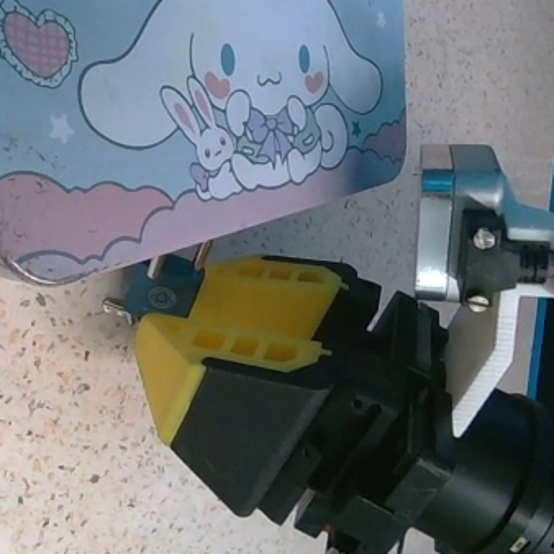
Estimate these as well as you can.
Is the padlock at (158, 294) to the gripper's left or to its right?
The padlock at (158, 294)? left.
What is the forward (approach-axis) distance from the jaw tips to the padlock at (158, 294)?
The padlock at (158, 294): 132 mm.
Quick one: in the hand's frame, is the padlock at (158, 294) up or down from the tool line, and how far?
Go 48 mm down.
